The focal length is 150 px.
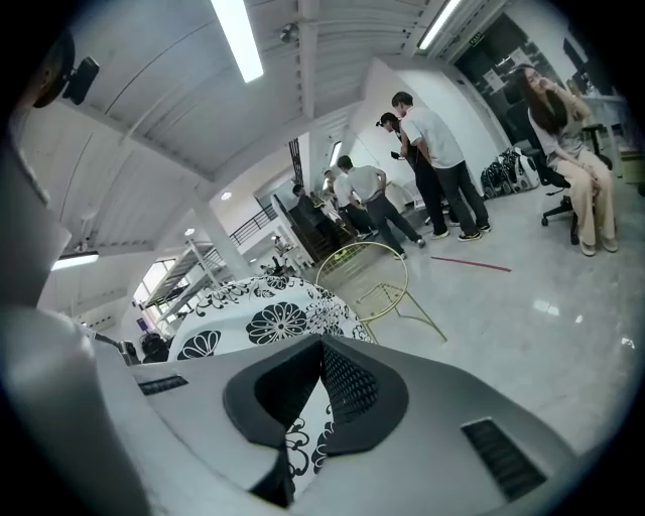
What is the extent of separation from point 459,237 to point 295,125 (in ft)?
9.368

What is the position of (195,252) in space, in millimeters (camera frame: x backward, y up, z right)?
(-1704, 60, -1733)

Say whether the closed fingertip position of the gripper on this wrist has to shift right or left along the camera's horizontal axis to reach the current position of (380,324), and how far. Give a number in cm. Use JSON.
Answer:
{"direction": "right", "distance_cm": 49.3}

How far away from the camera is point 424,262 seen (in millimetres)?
1498

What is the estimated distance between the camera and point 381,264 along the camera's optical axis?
87.13 inches

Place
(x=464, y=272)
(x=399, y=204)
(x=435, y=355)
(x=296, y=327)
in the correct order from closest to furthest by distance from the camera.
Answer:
1. (x=296, y=327)
2. (x=435, y=355)
3. (x=464, y=272)
4. (x=399, y=204)

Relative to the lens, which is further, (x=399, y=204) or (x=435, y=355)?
(x=399, y=204)

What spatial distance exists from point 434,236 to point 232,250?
2986 mm

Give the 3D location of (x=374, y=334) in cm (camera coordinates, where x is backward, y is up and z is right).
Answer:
(-112.9, -62.9, 41.6)

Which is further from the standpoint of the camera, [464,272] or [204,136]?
[204,136]

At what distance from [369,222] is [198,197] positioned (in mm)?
3201

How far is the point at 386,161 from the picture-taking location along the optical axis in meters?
2.832

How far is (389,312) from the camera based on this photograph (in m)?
1.234

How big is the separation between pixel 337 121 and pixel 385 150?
1.282 m

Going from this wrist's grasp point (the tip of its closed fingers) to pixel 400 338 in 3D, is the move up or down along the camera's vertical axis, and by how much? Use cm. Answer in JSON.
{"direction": "down", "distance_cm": 51.7}

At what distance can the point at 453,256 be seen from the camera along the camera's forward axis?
1.223 metres

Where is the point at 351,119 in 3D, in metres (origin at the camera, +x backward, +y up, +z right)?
(-2.749, 3.140, 0.637)

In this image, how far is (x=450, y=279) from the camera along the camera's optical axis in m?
1.029

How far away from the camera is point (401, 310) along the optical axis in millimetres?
1149

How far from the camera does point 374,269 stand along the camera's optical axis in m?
2.226

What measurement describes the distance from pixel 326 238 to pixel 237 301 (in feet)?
8.938

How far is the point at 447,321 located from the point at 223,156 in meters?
3.307

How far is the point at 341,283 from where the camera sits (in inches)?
99.10

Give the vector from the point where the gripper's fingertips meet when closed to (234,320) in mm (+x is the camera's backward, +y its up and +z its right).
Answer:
(-72, -33, -112)

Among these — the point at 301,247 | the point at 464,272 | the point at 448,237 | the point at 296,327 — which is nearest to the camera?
the point at 296,327

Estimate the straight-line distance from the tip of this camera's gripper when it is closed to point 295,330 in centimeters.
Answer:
14.3

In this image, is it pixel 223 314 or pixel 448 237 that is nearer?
pixel 223 314
